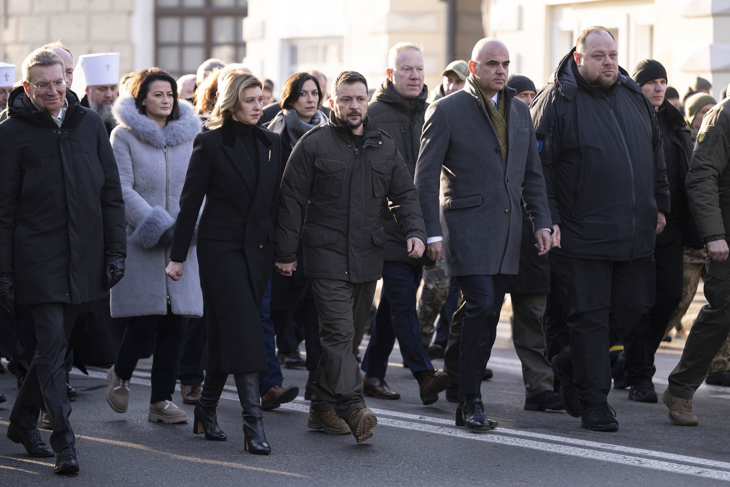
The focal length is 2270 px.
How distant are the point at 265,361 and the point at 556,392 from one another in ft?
10.4

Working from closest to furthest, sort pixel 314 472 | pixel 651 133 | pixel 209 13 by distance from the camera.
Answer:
pixel 314 472, pixel 651 133, pixel 209 13

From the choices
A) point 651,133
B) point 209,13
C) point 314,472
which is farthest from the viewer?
point 209,13

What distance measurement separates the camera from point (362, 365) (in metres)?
14.6

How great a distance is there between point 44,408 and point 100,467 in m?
0.82

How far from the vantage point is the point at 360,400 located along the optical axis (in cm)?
1188

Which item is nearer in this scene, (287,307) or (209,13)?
(287,307)

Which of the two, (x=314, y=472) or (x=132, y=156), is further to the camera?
(x=132, y=156)

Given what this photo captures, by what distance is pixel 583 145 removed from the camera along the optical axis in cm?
1249

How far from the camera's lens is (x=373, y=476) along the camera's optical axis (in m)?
10.5

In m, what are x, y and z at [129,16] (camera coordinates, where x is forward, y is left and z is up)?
(41.53, 4.31, 4.15)

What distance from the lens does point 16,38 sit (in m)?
42.1

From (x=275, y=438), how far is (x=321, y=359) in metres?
0.52

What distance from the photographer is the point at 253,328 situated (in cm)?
1169

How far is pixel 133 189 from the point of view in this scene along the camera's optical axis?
1341cm

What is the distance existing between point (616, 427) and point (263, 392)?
92.6 inches

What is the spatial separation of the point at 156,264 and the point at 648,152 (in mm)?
2951

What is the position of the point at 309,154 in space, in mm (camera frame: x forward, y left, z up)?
(12227, 298, 479)

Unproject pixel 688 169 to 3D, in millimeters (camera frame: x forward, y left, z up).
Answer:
(13516, -1927, 439)

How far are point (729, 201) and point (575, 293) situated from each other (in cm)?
109

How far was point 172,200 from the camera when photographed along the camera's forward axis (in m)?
13.5

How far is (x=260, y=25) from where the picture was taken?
116ft
